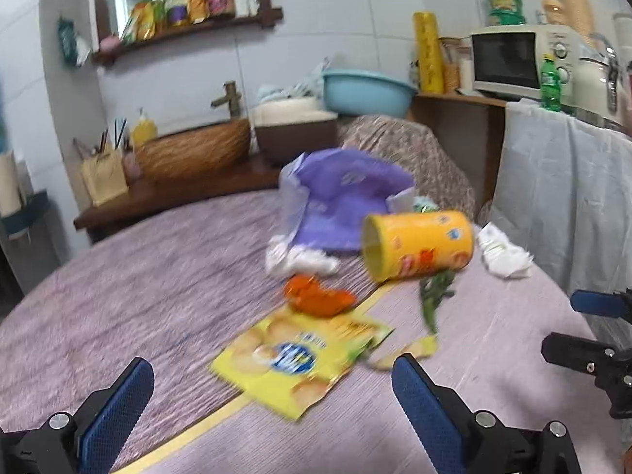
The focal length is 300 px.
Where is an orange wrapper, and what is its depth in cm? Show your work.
Location: (317, 297)
Opposite edges: (314, 317), (322, 286)
Size in the image = √((322 - 314)² + (317 - 286)²) = 32 px
Physical size ≈ 2.9 cm
Depth = focal length · physical size / size in the image = 300 · 2.9 / 32 = 27.2 cm
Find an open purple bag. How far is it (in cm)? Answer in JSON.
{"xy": [340, 195], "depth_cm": 31.4}
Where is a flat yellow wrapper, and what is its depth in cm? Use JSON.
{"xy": [296, 361], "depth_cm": 22.1}
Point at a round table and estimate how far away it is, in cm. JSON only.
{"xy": [125, 287], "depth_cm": 35.7}
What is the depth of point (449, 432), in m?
0.064
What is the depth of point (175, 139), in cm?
71.8
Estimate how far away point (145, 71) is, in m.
0.909
